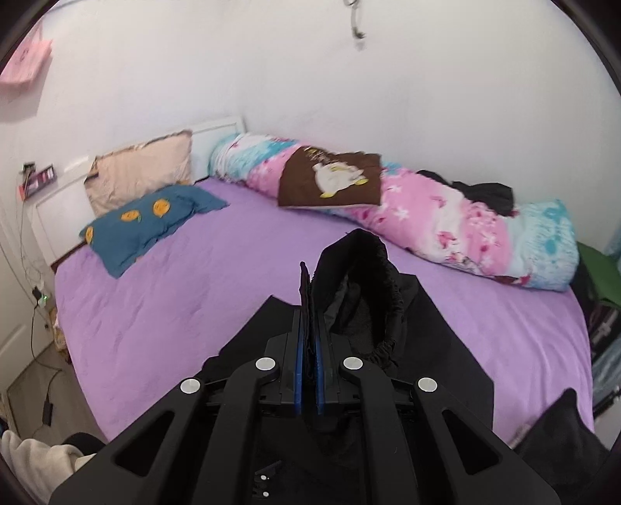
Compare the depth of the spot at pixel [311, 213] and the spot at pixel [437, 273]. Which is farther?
The spot at pixel [311, 213]
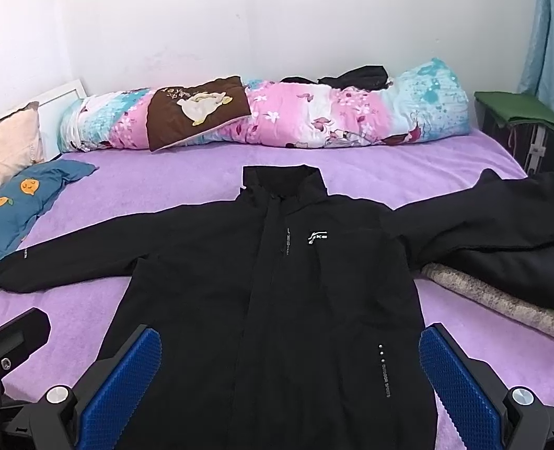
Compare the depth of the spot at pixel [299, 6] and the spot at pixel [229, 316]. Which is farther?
The spot at pixel [299, 6]
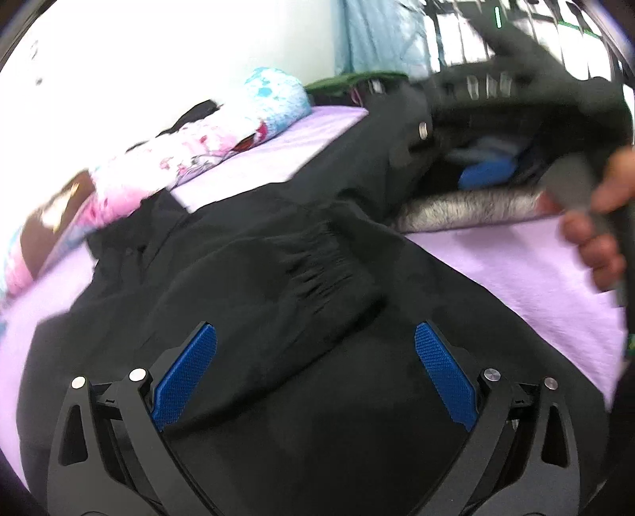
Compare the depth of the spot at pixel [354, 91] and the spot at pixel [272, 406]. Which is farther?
The spot at pixel [354, 91]
